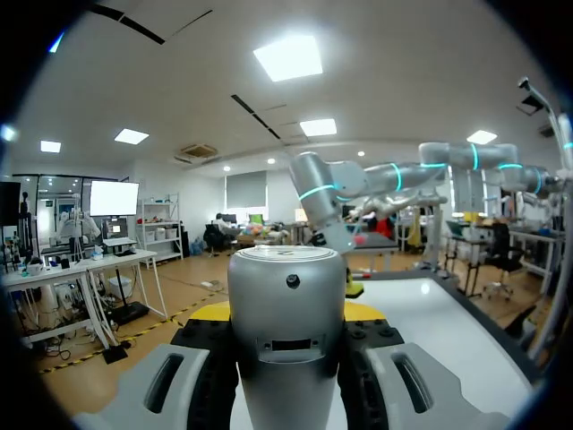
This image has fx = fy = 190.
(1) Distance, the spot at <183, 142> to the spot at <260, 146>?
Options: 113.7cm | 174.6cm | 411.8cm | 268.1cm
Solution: 174.6cm
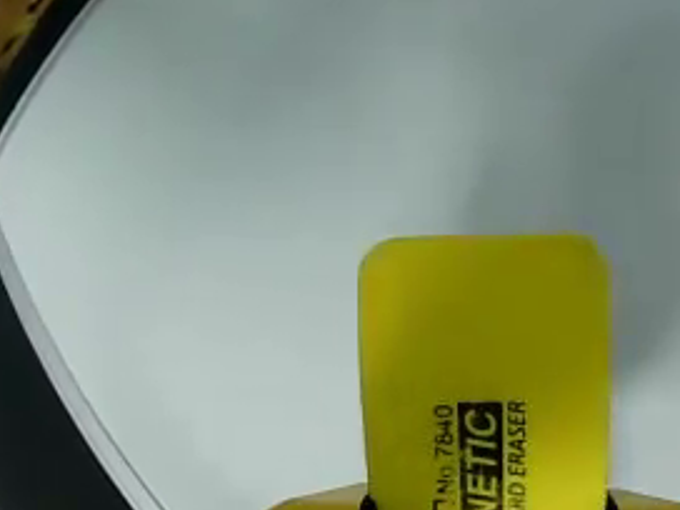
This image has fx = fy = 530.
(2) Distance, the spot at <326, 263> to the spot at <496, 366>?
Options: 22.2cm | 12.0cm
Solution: 12.0cm
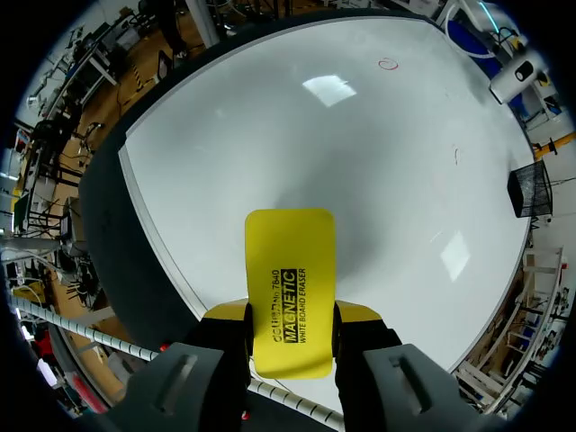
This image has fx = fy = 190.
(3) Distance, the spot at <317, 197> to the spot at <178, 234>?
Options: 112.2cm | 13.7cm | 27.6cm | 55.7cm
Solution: 13.7cm
